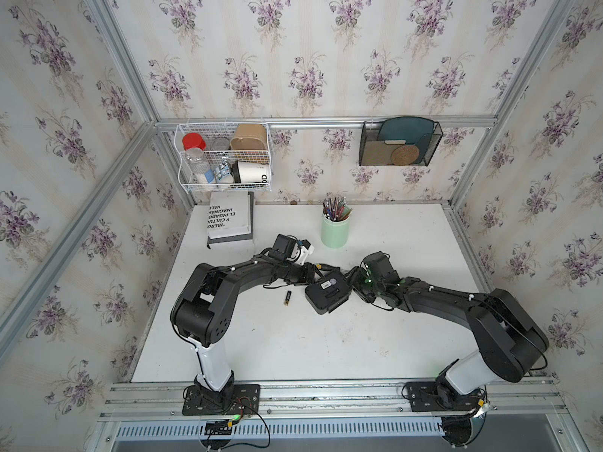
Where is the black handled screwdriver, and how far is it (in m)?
(324, 266), 0.998 m
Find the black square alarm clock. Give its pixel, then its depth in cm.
(325, 295), 91.0 cm
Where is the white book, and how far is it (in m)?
(229, 214), 1.074 m
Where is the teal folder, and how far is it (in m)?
(416, 131), 0.960 m
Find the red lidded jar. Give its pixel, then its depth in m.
(190, 139), 0.939 m
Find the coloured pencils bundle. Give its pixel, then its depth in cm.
(335, 209), 101.6 cm
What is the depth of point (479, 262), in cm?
109.2
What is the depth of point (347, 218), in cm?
97.2
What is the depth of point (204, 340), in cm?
49.6
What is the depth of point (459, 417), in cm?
72.7
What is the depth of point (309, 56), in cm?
84.1
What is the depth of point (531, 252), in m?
0.860
